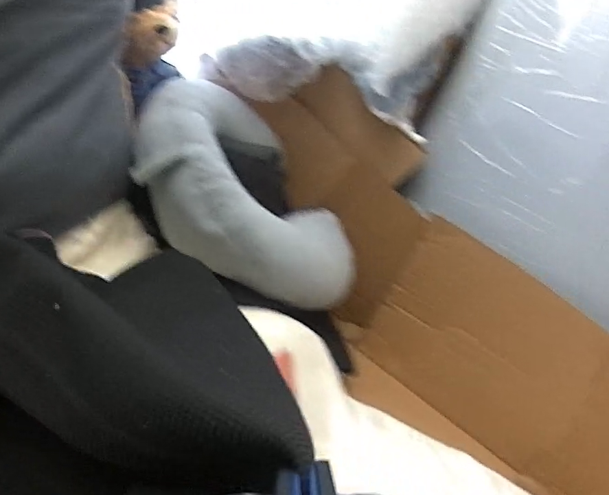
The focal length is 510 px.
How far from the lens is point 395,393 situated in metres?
0.645

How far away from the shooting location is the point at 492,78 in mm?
615

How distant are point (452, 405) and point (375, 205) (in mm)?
283

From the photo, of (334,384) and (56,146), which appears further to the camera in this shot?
(334,384)

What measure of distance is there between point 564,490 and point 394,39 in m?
0.609

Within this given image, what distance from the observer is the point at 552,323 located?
1.885ft

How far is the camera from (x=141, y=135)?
48.8 cm

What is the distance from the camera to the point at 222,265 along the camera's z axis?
0.489m

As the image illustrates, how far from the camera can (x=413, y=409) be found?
628 mm

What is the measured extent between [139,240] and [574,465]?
0.596m

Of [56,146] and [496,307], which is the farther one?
[496,307]

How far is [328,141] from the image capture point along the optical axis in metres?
0.658

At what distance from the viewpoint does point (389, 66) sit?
578 millimetres

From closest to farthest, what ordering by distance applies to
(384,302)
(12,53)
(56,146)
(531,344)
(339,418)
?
(12,53) < (56,146) < (339,418) < (531,344) < (384,302)

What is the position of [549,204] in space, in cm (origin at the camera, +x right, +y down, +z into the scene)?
(30.5, -6.5, 59.2)

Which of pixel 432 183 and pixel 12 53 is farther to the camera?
pixel 432 183

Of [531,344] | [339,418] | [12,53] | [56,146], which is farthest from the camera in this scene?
[531,344]

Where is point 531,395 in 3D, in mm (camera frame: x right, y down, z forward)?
(292, 178, 589)

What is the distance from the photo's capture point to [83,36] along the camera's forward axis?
0.400 metres

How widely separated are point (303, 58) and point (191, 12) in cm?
16.1

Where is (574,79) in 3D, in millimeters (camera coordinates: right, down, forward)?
(334, -229, 562)

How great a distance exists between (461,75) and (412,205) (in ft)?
0.636

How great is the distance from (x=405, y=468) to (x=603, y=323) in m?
0.331
